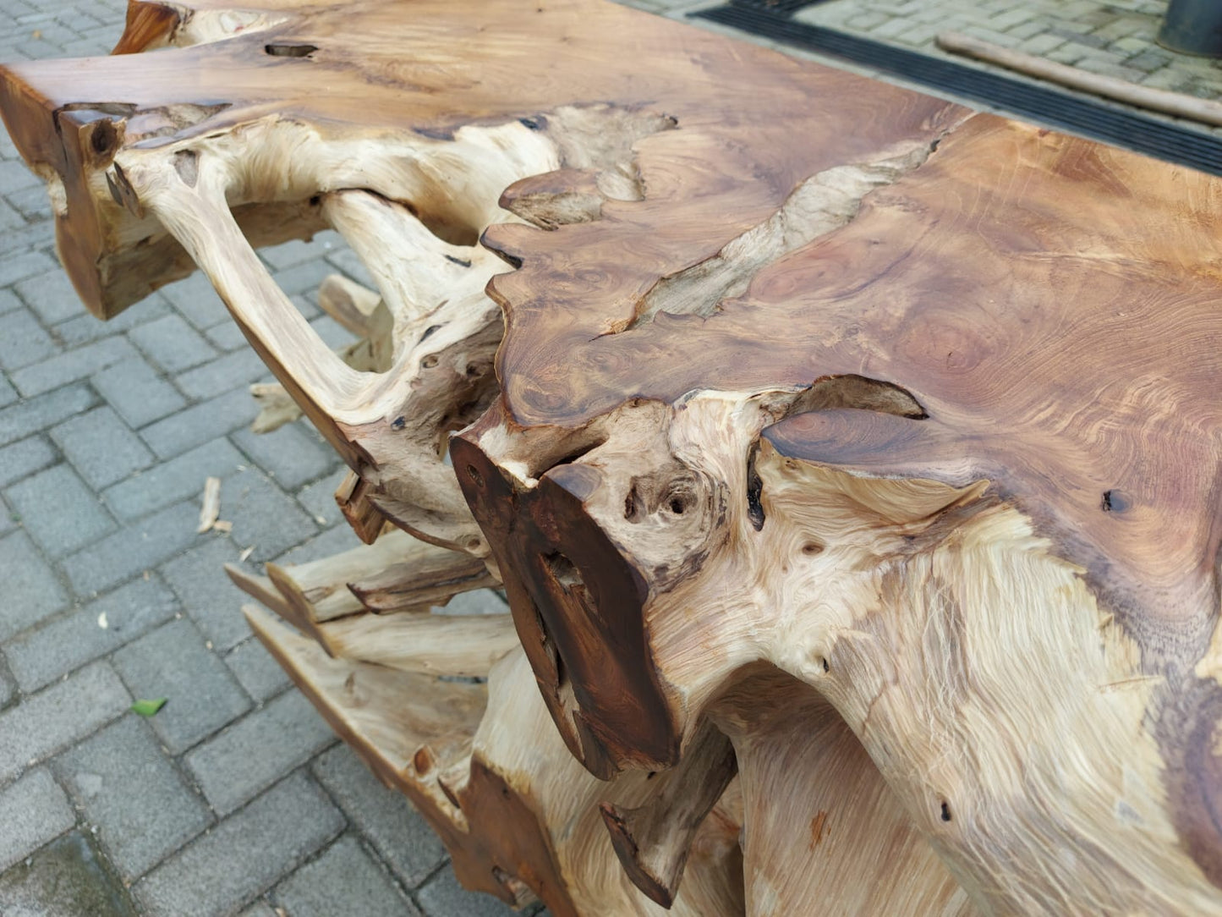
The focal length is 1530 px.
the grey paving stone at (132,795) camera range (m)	1.9
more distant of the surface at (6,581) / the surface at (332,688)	surface at (6,581)
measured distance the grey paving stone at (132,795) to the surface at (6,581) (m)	0.4
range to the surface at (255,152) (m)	1.6
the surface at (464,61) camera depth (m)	1.8
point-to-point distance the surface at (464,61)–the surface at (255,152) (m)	0.3
